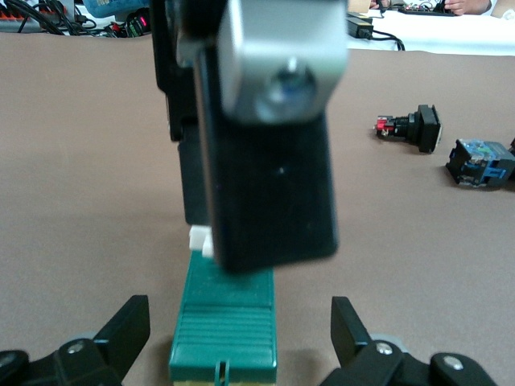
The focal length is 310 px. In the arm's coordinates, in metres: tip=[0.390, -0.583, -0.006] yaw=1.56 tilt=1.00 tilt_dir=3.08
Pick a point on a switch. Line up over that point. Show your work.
Switch: at (226, 329)
Where the gripper would land: (240, 314)
Gap right in the image ≈ -0.006 m
Gap up in the image ≈ -0.022 m
Image right, in the arm's axes = (cos(yaw), sin(yaw)) = (cos(1.56), sin(1.56)) = (0.011, 1.000)
Image up, in the arm's axes = (-sin(yaw), cos(yaw)) = (-1.000, 0.011)
Move = gap right × image right + gap up × image up = -0.006 × (0.011, 1.000) + (-0.022) × (-1.000, 0.011) = (0.022, -0.006) m
Target = tip + move = (0.390, -0.583) + (0.022, -0.006) = (0.412, -0.589) m
Length of the move = √(0.022² + (-0.006)²) = 0.023 m
Lined up before the move (within 0.02 m)? 0.023 ≥ 0.02, so no
